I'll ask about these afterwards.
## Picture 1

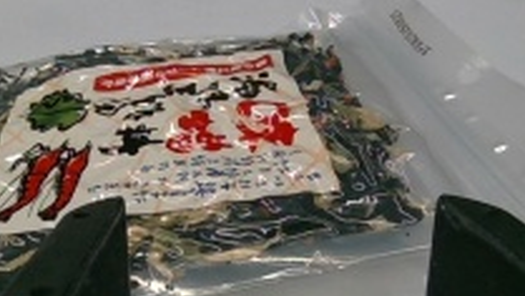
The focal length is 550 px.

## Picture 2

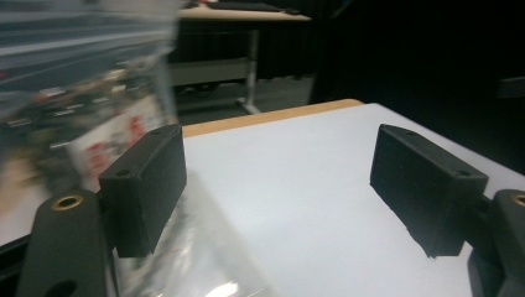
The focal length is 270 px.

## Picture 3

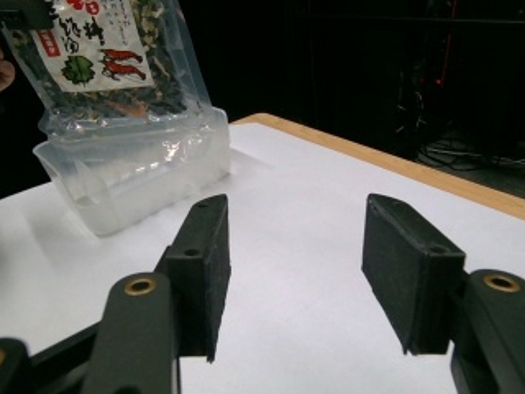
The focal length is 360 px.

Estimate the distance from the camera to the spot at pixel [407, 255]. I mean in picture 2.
326 millimeters

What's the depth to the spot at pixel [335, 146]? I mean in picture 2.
528 millimeters

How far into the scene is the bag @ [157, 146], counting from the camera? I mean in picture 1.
196 millimeters

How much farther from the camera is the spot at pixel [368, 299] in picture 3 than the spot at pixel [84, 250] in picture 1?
240 millimeters

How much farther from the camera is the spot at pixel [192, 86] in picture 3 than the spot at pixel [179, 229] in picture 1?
175 millimeters

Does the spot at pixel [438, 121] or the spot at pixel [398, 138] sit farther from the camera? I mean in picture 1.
the spot at pixel [438, 121]

